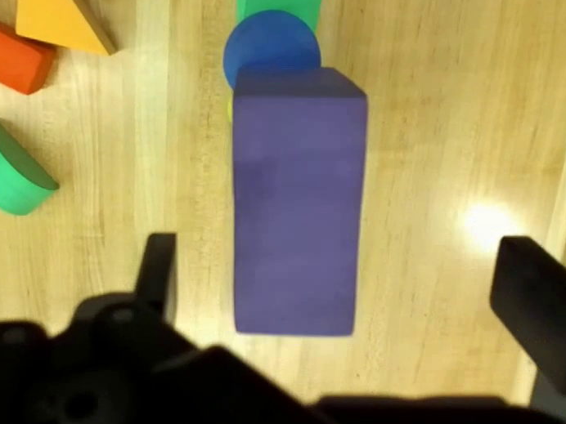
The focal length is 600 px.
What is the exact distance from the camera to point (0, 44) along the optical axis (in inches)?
16.95

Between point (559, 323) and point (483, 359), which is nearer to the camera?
point (559, 323)

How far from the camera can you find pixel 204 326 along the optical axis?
56.9 centimetres

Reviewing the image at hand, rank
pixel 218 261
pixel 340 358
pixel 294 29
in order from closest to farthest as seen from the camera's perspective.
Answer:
pixel 294 29 → pixel 218 261 → pixel 340 358

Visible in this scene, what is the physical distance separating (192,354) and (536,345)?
0.305 feet

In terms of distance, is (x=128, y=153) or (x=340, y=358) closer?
(x=128, y=153)

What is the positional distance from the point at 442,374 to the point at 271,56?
19.03 inches

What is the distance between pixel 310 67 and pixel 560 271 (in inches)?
4.97

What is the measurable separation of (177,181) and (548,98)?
329mm

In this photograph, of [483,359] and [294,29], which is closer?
[294,29]

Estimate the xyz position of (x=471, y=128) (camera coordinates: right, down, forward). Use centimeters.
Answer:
(16.3, -7.3, 53.8)

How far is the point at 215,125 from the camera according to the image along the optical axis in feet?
1.663

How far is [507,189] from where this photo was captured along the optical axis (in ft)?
1.840

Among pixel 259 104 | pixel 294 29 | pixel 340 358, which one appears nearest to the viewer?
pixel 259 104

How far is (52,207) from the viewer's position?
514mm

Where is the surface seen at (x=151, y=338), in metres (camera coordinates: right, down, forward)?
(-0.024, 0.023, 0.107)

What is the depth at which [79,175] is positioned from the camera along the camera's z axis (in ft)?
1.663

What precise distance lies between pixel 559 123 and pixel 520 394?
28.7 cm

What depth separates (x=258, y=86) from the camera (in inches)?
7.32

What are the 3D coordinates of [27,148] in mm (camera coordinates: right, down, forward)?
(-219, -55, 495)

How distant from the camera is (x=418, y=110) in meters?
0.526

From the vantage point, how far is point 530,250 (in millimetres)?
156
